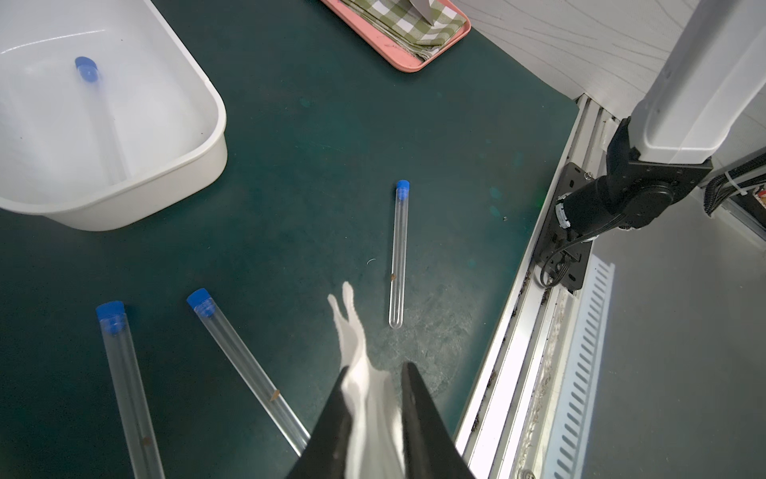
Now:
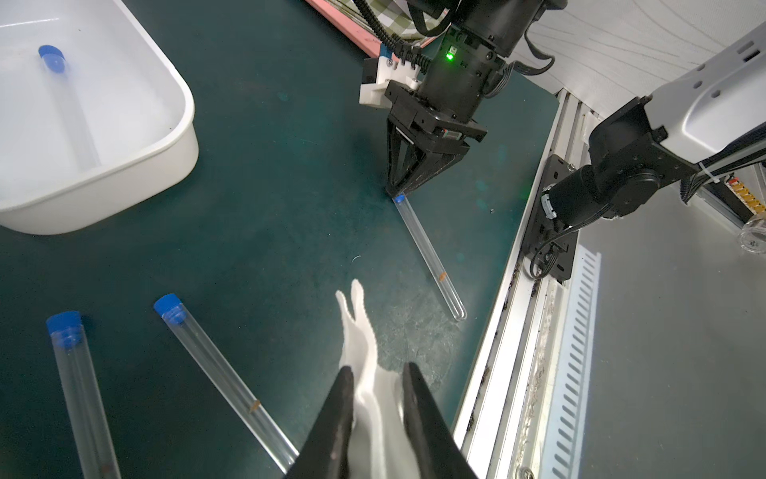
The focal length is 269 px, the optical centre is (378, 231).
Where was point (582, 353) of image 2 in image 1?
[590, 363]
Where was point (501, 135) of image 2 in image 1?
[518, 142]
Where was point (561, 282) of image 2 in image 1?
[572, 291]
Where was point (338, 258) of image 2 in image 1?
[353, 260]
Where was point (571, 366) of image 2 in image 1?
[578, 375]
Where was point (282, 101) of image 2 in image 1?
[304, 107]
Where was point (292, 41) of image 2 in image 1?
[314, 48]
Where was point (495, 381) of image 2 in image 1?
[501, 385]
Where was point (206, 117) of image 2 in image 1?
[233, 123]
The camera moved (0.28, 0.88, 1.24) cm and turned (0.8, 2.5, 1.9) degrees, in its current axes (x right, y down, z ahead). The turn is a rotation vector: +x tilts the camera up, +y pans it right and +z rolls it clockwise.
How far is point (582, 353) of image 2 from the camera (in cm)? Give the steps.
Same point in image 1: (590, 363)
Lens distortion: small
Corrected for the turn = (590, 363) rotated by (-0.8, -2.5, -1.9) degrees = (577, 357)
Parallax in x = 577 − 582 = -5 px, too small to triangulate
Depth by eye ≈ 31.3 cm
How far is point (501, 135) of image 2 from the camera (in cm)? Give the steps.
Same point in image 1: (518, 142)
Lens distortion: small
Corrected for the turn = (518, 142) rotated by (-0.8, -2.5, -1.9) degrees = (500, 144)
Parallax in y = 144 − 135 = 9 px, too small to triangulate
Depth by eye ≈ 43.0 cm
